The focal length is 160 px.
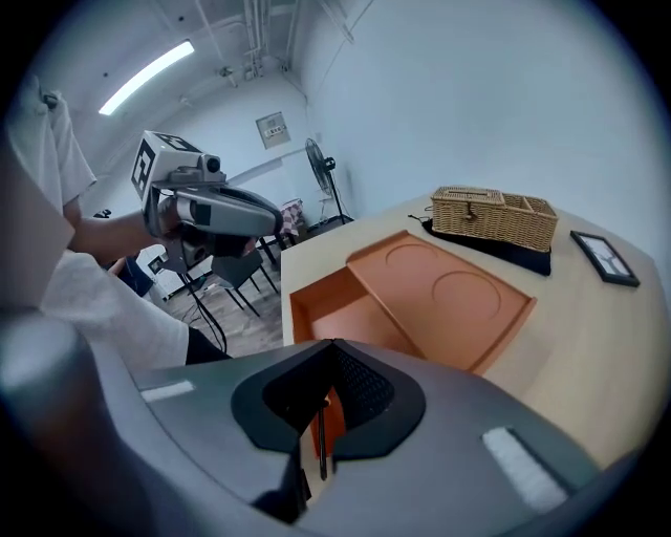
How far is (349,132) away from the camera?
142.6 cm

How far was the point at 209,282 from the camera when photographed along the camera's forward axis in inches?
96.32

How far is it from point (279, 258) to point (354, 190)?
1.455m

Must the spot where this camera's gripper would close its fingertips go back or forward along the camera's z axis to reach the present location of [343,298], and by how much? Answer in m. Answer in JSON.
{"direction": "forward", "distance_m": 0.188}

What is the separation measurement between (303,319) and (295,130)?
3034 mm

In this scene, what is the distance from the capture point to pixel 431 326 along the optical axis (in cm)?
14.1

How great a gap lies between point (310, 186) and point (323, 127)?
0.996m

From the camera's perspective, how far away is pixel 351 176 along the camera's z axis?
191.1 centimetres

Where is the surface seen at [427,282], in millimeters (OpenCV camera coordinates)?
(117, 24, 188)

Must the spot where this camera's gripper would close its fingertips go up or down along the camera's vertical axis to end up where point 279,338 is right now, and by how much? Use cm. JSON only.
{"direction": "down", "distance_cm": 55.2}

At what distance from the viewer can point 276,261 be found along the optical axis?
7.289ft

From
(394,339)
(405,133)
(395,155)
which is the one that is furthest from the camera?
(395,155)

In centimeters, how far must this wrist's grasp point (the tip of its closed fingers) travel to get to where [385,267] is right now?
16.3

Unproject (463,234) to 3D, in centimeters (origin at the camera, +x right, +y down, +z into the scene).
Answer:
(31.1, -7.3, 32.5)

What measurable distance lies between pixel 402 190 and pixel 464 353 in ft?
4.459

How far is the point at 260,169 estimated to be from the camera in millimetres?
2258

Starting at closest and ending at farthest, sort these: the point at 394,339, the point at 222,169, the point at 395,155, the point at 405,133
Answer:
the point at 394,339 → the point at 405,133 → the point at 395,155 → the point at 222,169

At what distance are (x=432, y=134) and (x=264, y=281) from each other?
2.140 meters

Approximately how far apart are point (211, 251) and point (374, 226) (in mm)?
496

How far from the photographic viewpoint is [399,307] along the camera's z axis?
0.174 metres

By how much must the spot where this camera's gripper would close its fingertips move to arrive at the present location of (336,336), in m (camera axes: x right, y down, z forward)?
(0.005, 0.062, 0.131)

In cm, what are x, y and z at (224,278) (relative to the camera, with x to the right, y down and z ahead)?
(-86.2, 11.2, 106.2)

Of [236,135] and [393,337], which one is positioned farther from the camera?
[236,135]

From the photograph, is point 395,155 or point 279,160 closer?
point 395,155

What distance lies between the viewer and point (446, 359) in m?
0.110

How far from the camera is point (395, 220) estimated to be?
530 mm
